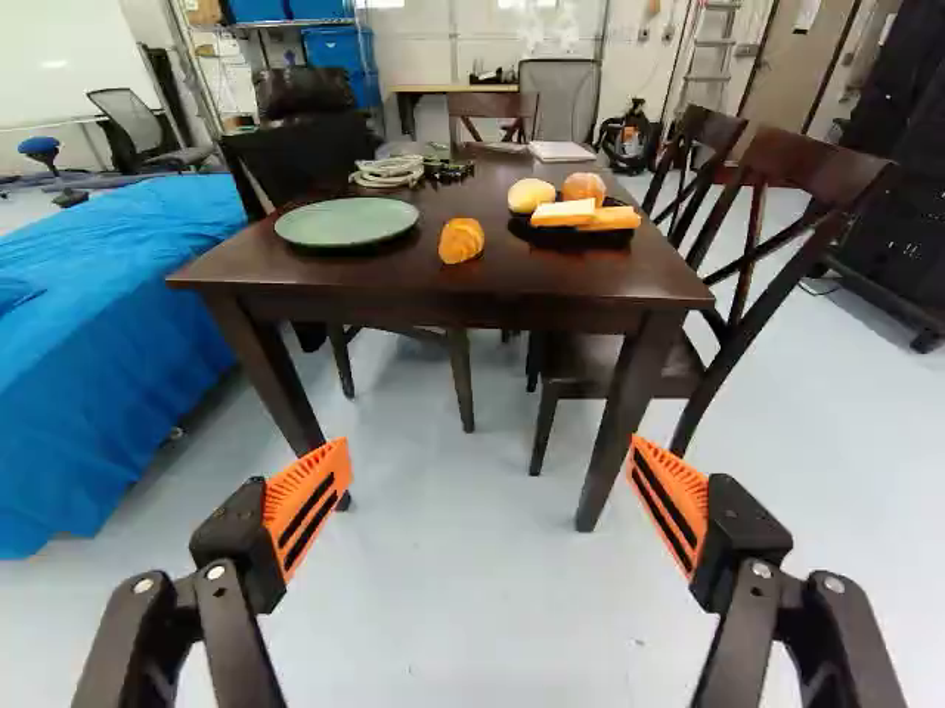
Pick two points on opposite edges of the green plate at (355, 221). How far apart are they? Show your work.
True size ≈ 25.2 cm
Edge pixels: (275, 229), (418, 216)
Size in pixels = √((418 − 275)² + (229 − 216)²) = 144 px
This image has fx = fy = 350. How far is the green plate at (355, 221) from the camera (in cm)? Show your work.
Depth = focal length × true size / size in pixels = 350 × 25.2 / 144 = 61.2 cm
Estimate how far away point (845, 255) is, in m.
1.941
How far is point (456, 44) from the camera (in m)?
3.315
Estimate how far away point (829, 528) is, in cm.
96.0
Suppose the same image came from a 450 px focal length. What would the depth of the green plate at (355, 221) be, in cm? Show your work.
Depth = focal length × true size / size in pixels = 450 × 25.2 / 144 = 78.8 cm
